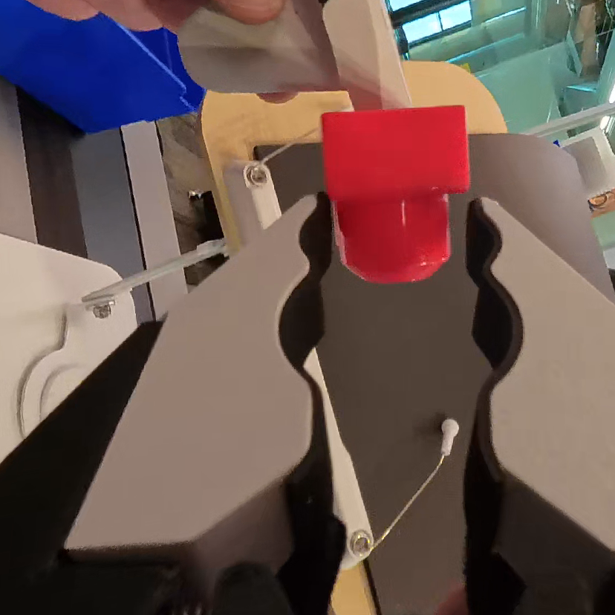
Question: Estimate the camera's range to point [391, 313].
(A) 22.3cm
(B) 34.9cm
Answer: (B) 34.9cm

Question: What is the distance between the camera and point [523, 163]?
(A) 4.6cm
(B) 9.8cm
(C) 43.7cm
(D) 20.7cm
Answer: (C) 43.7cm

Question: Compute the depth of point [408, 532] in camera coordinates.
(A) 33.0cm
(B) 17.6cm
(C) 62.1cm
(D) 116.6cm
Answer: (A) 33.0cm

Question: Distance of point [368, 590] from the lens?
(A) 7.8cm
(B) 31.9cm
(C) 15.7cm
Answer: (B) 31.9cm

